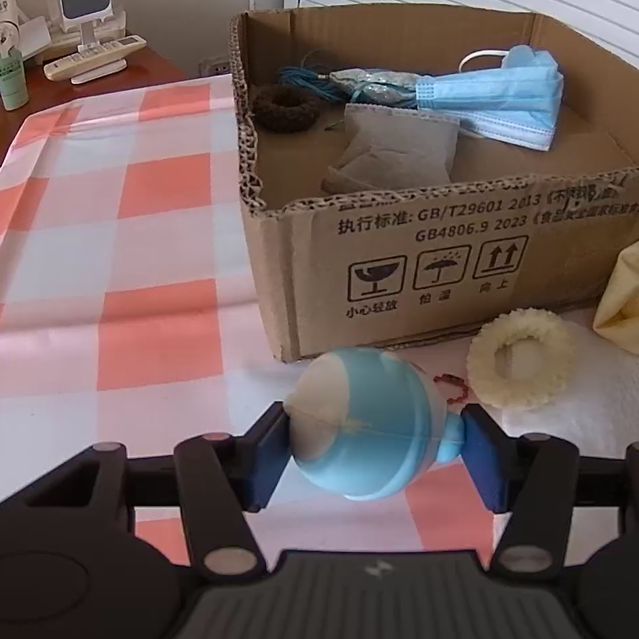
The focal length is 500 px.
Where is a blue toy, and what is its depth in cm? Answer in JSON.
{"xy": [370, 421], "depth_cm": 11.6}
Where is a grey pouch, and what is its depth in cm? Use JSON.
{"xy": [396, 147], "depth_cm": 23.7}
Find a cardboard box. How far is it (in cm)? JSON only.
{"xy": [524, 227], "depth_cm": 17.1}
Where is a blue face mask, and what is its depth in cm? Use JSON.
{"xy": [512, 102], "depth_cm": 26.3}
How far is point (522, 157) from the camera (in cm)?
27.8
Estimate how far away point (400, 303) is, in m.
0.182
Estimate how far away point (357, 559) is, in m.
0.058
